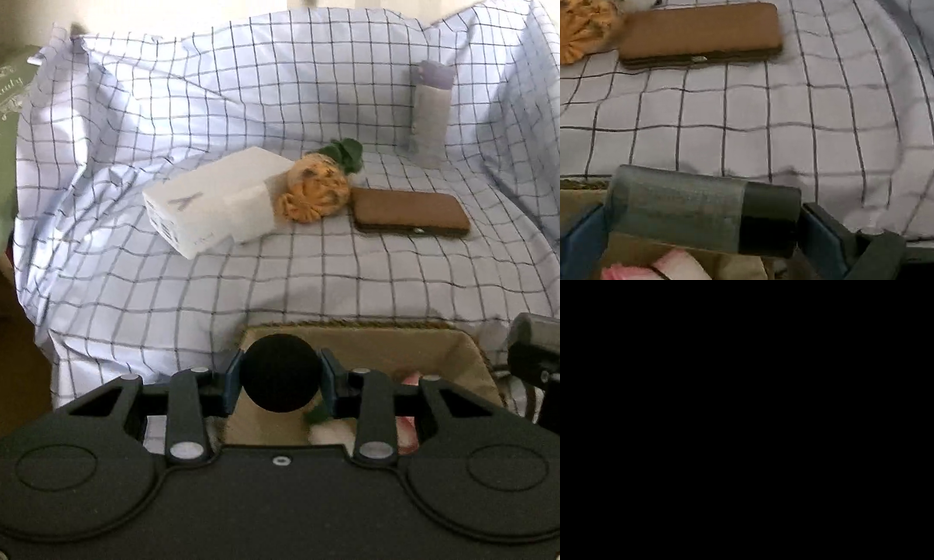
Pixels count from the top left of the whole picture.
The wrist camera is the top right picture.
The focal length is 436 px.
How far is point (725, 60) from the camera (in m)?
0.382
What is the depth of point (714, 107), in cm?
33.5
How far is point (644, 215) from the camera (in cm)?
13.4
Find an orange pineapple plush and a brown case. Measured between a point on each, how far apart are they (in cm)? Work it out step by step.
Orange pineapple plush: at (578, 18), depth ≈ 39.6 cm
Brown case: at (703, 36), depth ≈ 39.3 cm
Gap across the image ≈ 12.0 cm
Depth gap = 39.6 − 39.3 = 0.3 cm
Total distance = √(gap across the image² + depth gap²) = √(12.0² + 0.3²) = 12.0 cm
